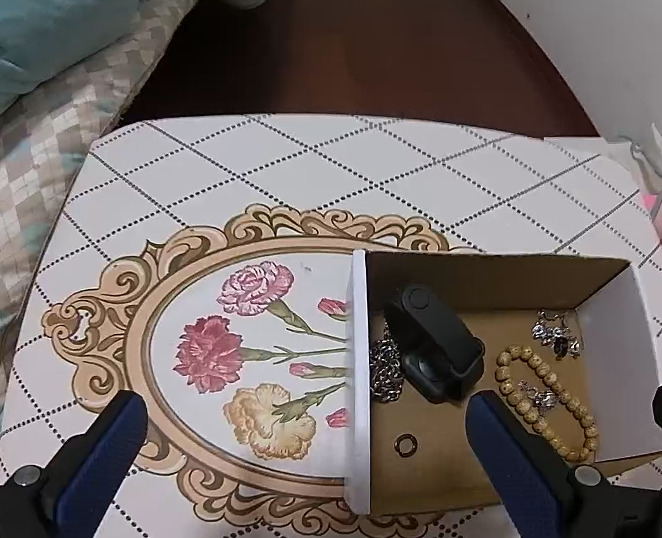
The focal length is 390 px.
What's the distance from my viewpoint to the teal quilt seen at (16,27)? 22.5 centimetres
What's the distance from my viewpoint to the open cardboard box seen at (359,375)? 15.6 centimetres
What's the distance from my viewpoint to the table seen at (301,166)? 30.3 centimetres
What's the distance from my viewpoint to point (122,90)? 39.1 centimetres
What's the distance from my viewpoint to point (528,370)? 22.9 centimetres
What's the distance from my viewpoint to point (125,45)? 41.2 centimetres
